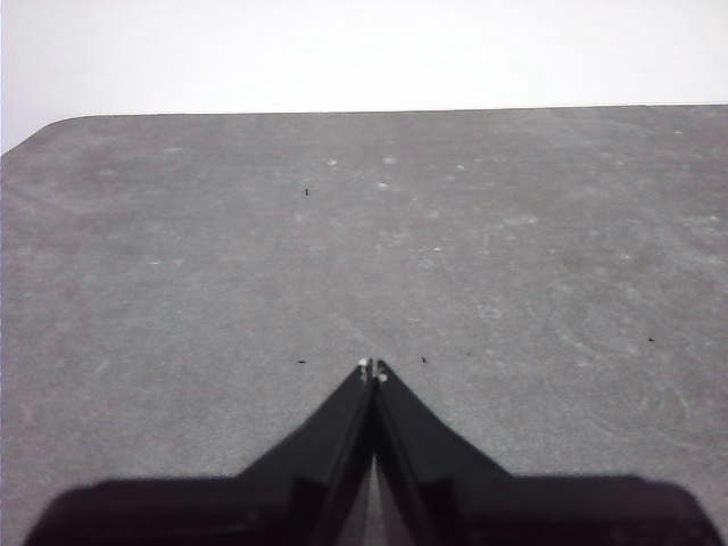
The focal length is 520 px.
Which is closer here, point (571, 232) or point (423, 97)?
point (571, 232)

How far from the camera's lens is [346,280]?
1.255 ft

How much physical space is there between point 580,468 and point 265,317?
20.6 cm

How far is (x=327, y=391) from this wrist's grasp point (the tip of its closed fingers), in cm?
16.3

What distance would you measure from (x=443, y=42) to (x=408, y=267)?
1.481 feet

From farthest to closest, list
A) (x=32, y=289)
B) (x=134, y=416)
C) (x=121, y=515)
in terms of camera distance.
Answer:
(x=32, y=289) > (x=134, y=416) > (x=121, y=515)

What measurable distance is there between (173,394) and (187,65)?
1.825 feet

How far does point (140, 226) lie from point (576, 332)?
36.0cm

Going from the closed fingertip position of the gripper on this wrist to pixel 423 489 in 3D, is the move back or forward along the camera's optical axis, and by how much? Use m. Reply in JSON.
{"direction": "back", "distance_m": 0.061}

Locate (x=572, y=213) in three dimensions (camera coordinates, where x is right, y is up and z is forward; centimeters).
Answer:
(18.6, 5.6, 48.2)

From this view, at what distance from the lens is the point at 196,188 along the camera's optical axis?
519 mm

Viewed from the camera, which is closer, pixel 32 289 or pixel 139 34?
pixel 32 289

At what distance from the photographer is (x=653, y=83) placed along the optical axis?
30.49 inches

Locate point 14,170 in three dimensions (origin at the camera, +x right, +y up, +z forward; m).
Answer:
(-0.384, 0.111, 0.555)

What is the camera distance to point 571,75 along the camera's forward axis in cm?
75.7

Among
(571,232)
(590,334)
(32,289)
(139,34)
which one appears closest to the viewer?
(590,334)

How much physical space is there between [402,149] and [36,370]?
44.4cm

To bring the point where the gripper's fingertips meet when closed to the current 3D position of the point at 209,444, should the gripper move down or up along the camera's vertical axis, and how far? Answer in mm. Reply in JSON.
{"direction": "down", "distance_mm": 58}

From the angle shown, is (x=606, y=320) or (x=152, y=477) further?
(x=606, y=320)

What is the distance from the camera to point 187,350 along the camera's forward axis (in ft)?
1.04

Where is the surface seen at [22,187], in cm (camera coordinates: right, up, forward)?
(-34.9, 8.7, 51.7)

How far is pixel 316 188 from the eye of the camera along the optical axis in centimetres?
52.3

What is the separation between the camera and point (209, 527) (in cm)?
5.2

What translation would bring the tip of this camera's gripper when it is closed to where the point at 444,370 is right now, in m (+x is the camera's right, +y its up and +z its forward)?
(0.043, -0.030, 0.172)

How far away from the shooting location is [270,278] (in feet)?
1.26

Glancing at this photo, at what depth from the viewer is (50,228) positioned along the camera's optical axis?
446 millimetres

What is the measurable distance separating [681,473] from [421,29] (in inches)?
24.81
